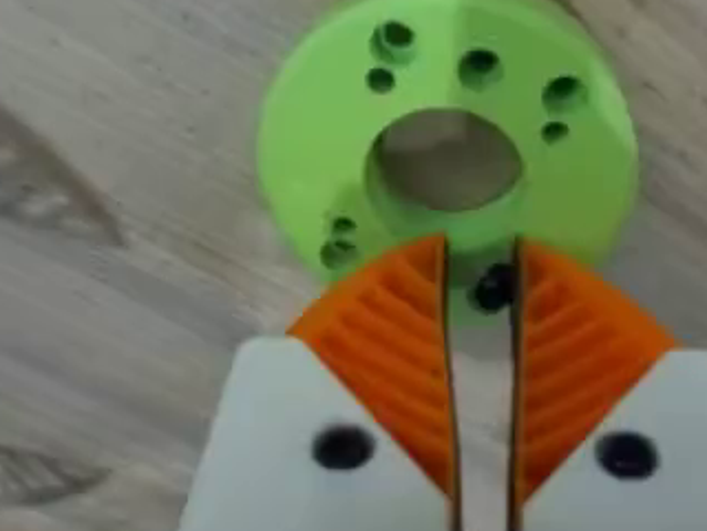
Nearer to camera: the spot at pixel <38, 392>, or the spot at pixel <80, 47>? The spot at pixel <80, 47>
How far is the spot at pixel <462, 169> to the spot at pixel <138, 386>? 5.4 in
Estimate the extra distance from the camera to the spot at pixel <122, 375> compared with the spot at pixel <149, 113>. 2.2 in
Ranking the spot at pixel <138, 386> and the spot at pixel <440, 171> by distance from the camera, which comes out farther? The spot at pixel <138, 386>
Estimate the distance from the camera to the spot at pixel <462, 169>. 7.4 in
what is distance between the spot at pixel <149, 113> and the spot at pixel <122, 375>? 3.7 in
